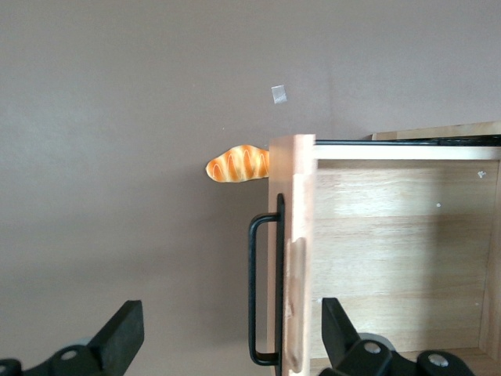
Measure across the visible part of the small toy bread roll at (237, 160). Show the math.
Real span ~ 6.1 cm
Endpoints: (237, 146), (237, 182)
Span in pixels = 182 - 146 = 36 px
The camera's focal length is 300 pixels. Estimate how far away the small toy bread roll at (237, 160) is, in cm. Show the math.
Depth = focal length * real span / span in pixels = 300 * 6.1 / 36 = 50.8 cm
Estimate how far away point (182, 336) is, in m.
0.590
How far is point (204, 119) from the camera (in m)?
0.536
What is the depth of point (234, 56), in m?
0.527
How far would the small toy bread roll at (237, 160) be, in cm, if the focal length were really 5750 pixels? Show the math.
Depth = focal length * real span / span in pixels = 5750 * 6.1 / 36 = 974.3 cm
